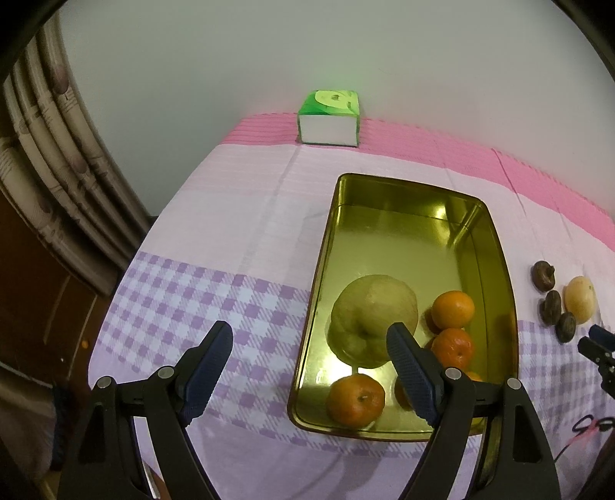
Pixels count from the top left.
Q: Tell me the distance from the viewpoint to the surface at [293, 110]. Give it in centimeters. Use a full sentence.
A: The distance from the camera to the surface at [293, 110] is 42.2 cm.
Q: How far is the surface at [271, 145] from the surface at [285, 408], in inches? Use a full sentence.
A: The direct distance between the surface at [271, 145] and the surface at [285, 408] works out to 14.4 in.
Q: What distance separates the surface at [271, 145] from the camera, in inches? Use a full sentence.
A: The surface at [271, 145] lies at roughly 14.0 in from the camera.
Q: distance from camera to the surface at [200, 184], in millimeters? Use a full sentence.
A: Along the camera's viewing axis, the surface at [200, 184] is 311 mm out.
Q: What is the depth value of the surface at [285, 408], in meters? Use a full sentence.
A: Seen from the camera, the surface at [285, 408] lies at a depth of 0.158 m.
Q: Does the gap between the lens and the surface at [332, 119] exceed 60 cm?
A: No
